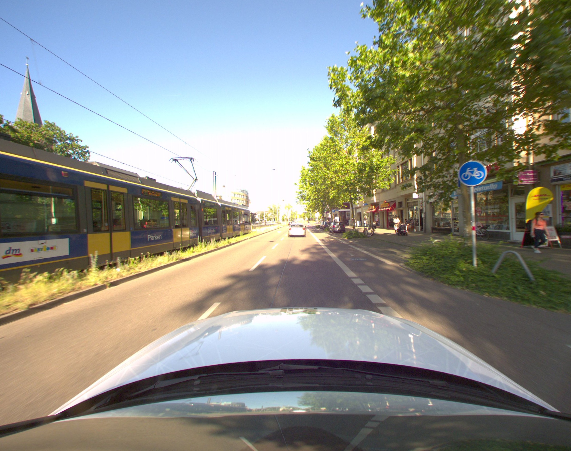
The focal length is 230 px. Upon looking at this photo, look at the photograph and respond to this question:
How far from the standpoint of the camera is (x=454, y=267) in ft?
18.6

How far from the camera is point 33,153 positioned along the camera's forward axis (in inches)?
221

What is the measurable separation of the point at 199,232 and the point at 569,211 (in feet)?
59.2

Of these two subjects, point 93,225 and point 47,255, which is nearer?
point 47,255

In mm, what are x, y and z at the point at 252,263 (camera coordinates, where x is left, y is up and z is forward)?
(1232, -1441, 8735)

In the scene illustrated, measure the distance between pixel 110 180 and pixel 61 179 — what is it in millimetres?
1509

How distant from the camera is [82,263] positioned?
252 inches

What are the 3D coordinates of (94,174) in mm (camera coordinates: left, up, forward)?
(5734, 1536, 7093)

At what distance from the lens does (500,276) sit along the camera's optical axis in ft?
15.6

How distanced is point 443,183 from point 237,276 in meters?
7.47

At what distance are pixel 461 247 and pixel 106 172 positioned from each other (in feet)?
37.1

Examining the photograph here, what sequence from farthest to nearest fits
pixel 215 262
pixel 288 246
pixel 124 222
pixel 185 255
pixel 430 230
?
1. pixel 430 230
2. pixel 288 246
3. pixel 185 255
4. pixel 215 262
5. pixel 124 222

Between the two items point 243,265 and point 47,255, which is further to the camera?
point 243,265

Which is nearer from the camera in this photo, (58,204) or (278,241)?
(58,204)

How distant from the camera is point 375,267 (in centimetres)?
765

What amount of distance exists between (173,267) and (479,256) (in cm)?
935

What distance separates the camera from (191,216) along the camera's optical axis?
12867 millimetres

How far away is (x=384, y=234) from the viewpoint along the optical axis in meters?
21.5

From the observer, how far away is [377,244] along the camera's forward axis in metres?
14.9

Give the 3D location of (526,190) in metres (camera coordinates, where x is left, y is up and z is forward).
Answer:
(-11.63, 1.64, 10.31)

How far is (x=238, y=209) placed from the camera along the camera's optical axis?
72.8ft

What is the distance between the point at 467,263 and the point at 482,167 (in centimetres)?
236

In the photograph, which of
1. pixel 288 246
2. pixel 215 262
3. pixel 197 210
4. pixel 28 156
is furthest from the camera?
pixel 288 246
